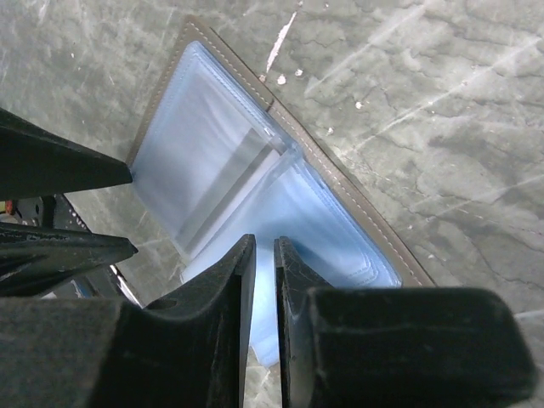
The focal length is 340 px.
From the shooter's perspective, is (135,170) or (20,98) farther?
(20,98)

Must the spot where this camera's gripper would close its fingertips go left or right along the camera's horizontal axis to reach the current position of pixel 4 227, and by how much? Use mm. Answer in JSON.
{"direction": "left", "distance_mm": 100}

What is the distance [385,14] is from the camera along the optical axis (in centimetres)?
11.1

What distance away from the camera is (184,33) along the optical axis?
16.5cm

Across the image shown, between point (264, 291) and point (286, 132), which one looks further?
point (264, 291)

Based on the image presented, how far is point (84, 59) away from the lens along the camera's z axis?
0.726 ft

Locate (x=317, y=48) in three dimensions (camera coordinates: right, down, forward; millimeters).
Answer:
(15, -59, 127)

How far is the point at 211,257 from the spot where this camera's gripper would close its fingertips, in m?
0.05

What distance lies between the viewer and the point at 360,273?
13.4 cm

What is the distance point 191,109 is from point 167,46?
0.117 feet

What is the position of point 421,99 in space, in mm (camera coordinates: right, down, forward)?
(48, -34, 111)

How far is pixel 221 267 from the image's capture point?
102 mm

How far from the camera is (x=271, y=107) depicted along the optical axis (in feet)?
0.48

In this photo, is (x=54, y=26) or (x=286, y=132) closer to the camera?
(x=286, y=132)

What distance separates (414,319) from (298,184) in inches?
4.38

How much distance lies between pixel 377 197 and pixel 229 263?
0.06 meters

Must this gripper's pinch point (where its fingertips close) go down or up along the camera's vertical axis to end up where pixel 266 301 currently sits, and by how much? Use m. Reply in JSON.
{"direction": "down", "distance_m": 0.032}

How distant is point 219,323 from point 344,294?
0.112 ft

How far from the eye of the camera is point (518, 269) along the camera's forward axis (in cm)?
10.6

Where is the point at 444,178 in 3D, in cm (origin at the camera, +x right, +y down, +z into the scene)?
(5.6, -0.8, 11.2)

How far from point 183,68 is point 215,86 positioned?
0.03 m

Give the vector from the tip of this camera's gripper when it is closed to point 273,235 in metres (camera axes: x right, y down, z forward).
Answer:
(0.001, -0.001, 0.005)

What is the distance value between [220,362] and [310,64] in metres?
0.11

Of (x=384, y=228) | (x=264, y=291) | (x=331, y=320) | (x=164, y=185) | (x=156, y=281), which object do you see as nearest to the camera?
(x=331, y=320)

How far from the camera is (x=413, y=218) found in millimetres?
121

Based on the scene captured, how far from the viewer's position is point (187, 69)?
0.17 m

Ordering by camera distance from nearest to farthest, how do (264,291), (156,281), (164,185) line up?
(264,291) → (164,185) → (156,281)
